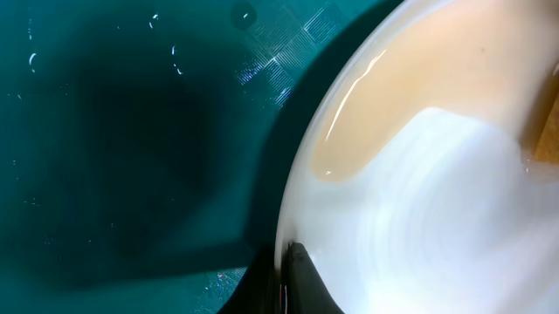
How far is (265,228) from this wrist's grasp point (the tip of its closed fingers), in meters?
0.011

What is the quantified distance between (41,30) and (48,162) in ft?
0.113

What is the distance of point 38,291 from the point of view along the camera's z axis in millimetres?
86

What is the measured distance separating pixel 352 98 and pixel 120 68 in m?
0.068

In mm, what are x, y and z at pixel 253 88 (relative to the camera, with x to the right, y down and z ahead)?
(-8, -21, 85)

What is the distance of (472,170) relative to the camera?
0.354ft

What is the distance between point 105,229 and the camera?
85 mm

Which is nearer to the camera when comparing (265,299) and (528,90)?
(265,299)

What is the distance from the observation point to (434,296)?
118mm

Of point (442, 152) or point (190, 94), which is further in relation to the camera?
point (442, 152)

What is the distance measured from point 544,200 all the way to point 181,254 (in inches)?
5.80

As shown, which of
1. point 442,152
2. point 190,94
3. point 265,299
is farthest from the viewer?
point 442,152

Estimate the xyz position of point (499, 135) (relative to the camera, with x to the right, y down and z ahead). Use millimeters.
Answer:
(83, -9, 107)

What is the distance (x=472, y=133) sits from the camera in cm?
10.4

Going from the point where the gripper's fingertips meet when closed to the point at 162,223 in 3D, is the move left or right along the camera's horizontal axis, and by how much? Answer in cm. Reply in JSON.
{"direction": "left", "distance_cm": 3.6}

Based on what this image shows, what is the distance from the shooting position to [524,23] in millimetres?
95

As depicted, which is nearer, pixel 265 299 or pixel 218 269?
pixel 265 299

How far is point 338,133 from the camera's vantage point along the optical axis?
9.2cm

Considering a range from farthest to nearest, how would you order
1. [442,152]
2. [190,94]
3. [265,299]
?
[442,152]
[190,94]
[265,299]

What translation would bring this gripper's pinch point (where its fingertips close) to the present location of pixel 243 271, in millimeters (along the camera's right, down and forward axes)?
(-12, 6, 3)

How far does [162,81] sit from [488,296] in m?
0.157

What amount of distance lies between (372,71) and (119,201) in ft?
0.286

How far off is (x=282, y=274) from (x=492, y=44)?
10.4 cm

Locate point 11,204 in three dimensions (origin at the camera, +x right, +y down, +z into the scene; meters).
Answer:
(-0.075, 0.013, 0.078)

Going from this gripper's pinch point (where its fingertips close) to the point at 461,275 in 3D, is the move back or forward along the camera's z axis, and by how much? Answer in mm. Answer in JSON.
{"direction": "forward", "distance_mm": 23}

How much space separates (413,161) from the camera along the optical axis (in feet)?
0.333

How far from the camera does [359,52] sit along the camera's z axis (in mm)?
88
